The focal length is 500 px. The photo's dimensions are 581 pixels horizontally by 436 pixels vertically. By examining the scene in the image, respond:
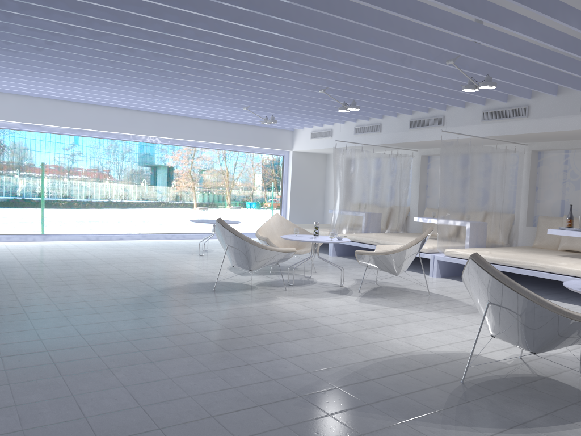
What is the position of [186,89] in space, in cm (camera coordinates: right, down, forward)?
(-151, -187, 732)

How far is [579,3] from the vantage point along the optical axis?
5028 millimetres

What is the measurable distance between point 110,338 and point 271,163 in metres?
10.1

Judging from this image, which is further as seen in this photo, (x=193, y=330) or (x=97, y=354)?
(x=193, y=330)

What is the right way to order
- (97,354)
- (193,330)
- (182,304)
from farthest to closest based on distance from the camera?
(182,304), (193,330), (97,354)

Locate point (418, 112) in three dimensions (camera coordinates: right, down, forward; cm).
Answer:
(213, -176, 838)

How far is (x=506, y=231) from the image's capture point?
7715 mm

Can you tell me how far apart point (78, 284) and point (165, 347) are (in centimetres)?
238

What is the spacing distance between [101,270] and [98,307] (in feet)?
6.40

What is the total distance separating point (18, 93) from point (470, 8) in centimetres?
736

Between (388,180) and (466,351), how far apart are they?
6.01m

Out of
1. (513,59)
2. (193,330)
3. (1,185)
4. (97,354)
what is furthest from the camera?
(1,185)

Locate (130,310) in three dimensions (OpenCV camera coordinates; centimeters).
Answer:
(-135, 78, 424)

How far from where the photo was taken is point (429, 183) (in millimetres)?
9687

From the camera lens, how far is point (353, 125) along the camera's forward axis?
31.8 feet

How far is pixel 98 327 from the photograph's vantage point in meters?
3.69

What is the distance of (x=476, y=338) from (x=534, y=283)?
434cm

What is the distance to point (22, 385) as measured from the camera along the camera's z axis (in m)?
2.58

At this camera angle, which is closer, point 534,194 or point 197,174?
point 534,194

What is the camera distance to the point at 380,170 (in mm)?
9188

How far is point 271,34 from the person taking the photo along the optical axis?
4839 mm

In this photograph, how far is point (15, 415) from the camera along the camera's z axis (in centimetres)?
225

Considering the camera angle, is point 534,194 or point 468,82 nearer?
point 468,82
